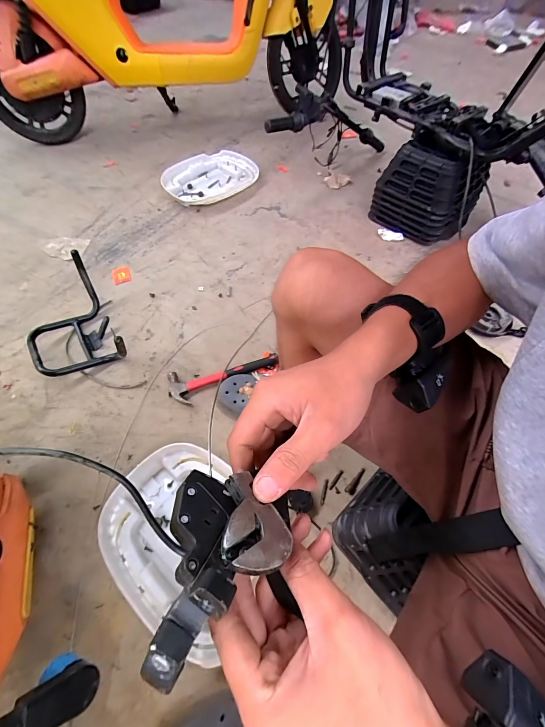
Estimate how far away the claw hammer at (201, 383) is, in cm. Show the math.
Edge pixels: (168, 386), (277, 364)
Actual size parallel to the image plane ≈ 27.6 cm
Size in pixels = √((277 − 168)² + (386 − 364)²) = 111 px
Focal length ≈ 320 px
Distance = focal length × actual size ÷ size in pixels = 320 × 27.6 ÷ 111 = 79.6 cm
